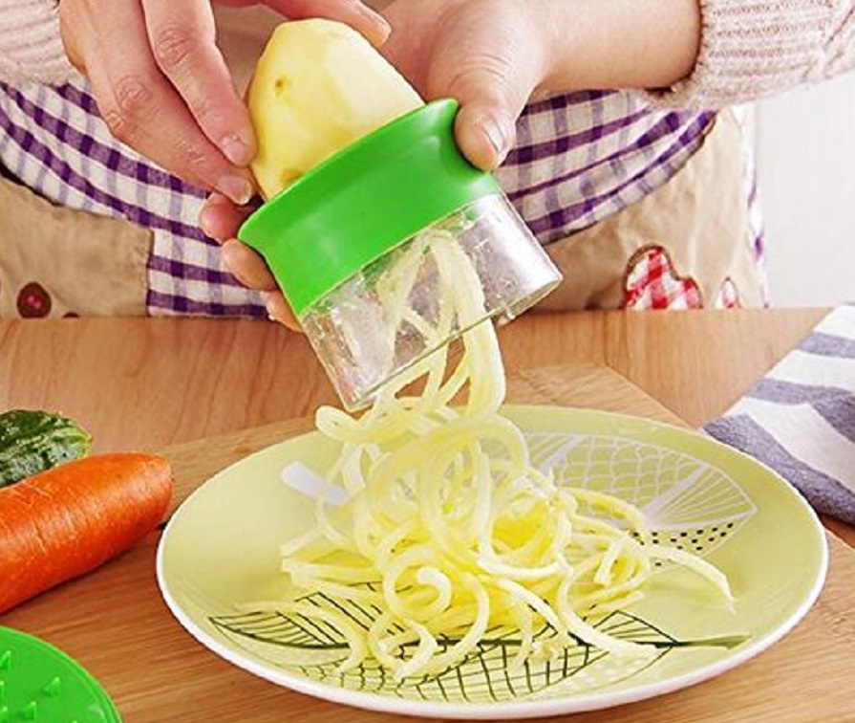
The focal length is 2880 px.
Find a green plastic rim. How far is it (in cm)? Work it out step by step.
Location: (364, 203)
Endpoints: (268, 264), (456, 143)
Apparent size = √((456 - 268)² + (264 - 143)²) = 224 px
Actual size ≈ 7.1 cm
Depth = focal length × actual size / apparent size = 2880 × 7.1 / 224 = 91.3 cm
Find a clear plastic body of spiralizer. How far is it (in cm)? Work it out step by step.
Location: (416, 298)
Endpoints: (320, 360), (530, 233)
Apparent size = √((530 - 320)² + (360 - 233)²) = 245 px
Actual size ≈ 8.1 cm
Depth = focal length × actual size / apparent size = 2880 × 8.1 / 245 = 95.2 cm
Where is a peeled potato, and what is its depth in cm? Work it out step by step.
Location: (317, 98)
Endpoints: (252, 163), (371, 46)
Apparent size = √((371 - 252)² + (163 - 46)²) = 167 px
Actual size ≈ 5.4 cm
Depth = focal length × actual size / apparent size = 2880 × 5.4 / 167 = 93.1 cm
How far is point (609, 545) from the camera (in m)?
1.050
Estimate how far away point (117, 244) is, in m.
1.378
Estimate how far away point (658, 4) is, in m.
1.220
